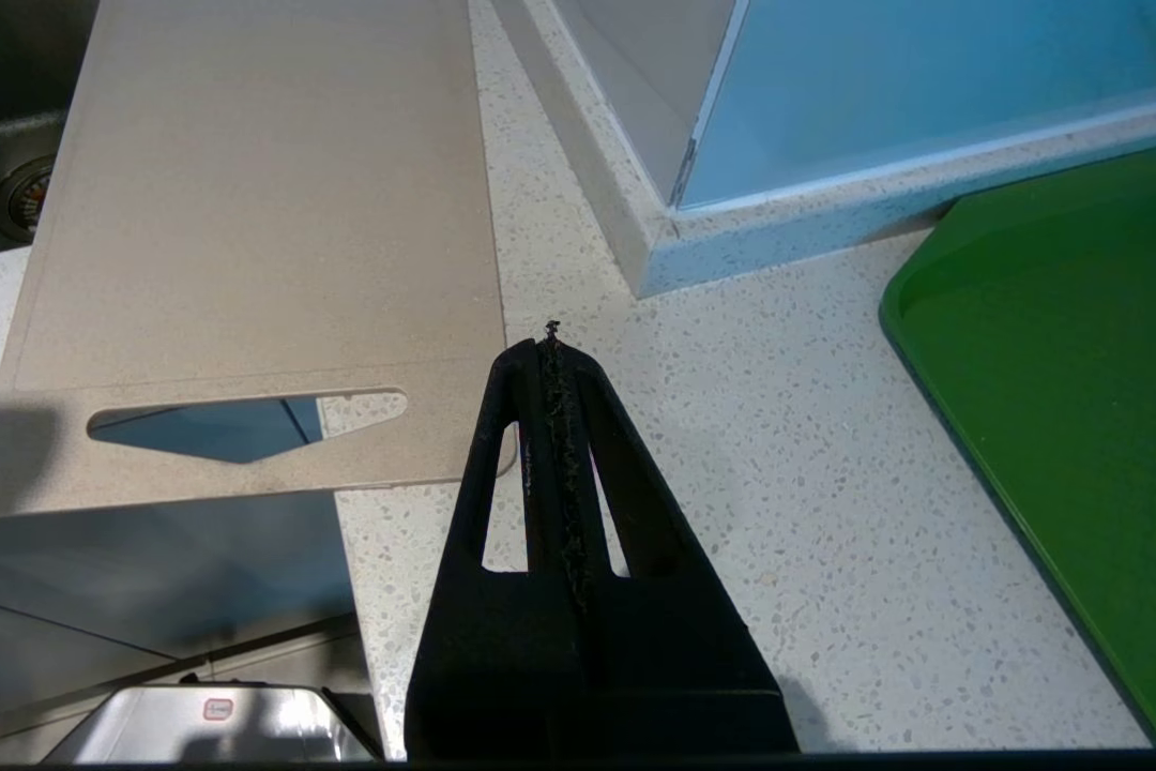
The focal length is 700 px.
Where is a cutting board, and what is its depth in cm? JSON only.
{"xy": [274, 205], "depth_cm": 39.9}
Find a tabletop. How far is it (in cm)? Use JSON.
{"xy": [753, 449], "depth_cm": 32.6}
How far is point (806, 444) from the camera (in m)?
0.326
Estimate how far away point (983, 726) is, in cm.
27.0
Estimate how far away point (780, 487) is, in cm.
31.7
